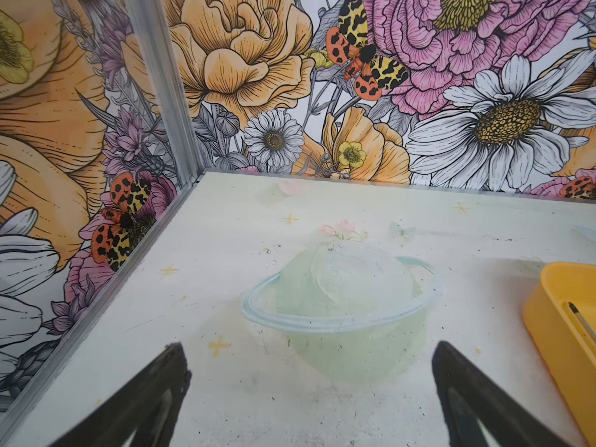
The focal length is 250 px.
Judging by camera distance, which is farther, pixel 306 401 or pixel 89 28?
pixel 89 28

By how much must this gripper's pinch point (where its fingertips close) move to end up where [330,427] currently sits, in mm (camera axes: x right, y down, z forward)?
(26, 128, 142)

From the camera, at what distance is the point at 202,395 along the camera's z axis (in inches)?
10.16

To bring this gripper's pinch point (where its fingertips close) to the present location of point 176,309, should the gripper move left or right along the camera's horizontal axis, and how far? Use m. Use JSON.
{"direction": "left", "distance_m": 0.156}

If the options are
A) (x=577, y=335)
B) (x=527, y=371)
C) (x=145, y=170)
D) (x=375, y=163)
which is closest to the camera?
(x=577, y=335)

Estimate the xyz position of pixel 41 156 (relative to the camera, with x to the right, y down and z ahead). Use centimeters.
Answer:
(-29.0, -7.1, 29.9)

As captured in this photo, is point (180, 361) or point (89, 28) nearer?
point (180, 361)

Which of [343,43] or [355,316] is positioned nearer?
[355,316]

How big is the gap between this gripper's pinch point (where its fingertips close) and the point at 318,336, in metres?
0.22

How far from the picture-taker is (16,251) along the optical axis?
286 millimetres

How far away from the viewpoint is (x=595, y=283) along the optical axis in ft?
0.95

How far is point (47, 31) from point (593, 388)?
63.6cm

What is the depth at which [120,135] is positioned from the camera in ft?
1.33

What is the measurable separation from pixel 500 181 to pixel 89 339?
73.7 centimetres

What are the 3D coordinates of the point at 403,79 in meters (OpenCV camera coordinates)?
(0.188, -0.239, 0.428)

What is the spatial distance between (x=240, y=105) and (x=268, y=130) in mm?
67

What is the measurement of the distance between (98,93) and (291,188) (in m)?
0.32

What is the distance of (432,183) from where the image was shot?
53.8 cm

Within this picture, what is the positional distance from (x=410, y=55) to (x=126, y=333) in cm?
55.4

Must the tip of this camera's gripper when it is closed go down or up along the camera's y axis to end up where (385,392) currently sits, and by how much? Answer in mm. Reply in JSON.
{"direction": "down", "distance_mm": 112}

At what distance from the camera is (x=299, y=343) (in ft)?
0.96

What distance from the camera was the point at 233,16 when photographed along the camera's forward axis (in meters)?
0.41

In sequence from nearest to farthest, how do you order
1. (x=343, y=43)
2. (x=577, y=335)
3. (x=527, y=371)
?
1. (x=577, y=335)
2. (x=527, y=371)
3. (x=343, y=43)

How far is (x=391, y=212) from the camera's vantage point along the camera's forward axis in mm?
459

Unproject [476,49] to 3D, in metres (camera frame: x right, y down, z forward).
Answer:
(0.293, -0.266, 0.386)

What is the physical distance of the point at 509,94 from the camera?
1.358ft

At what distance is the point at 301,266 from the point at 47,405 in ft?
0.94
